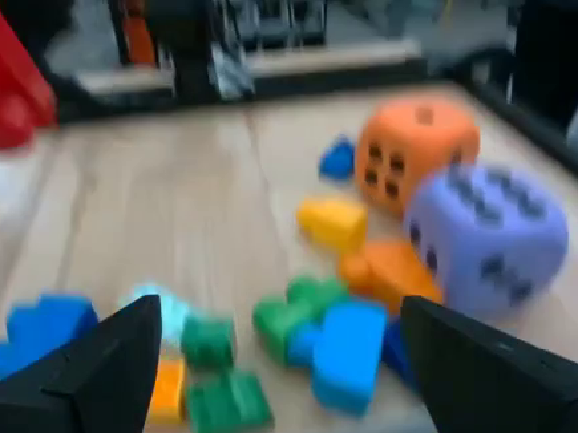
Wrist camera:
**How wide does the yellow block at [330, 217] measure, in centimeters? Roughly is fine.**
About 6cm

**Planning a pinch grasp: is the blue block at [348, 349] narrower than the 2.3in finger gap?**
Yes

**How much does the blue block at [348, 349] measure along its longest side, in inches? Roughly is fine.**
About 3in

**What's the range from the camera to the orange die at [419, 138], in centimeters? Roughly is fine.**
About 35cm

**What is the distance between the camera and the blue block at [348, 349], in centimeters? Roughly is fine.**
About 25cm

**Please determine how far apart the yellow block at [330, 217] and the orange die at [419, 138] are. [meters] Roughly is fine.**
About 0.10m

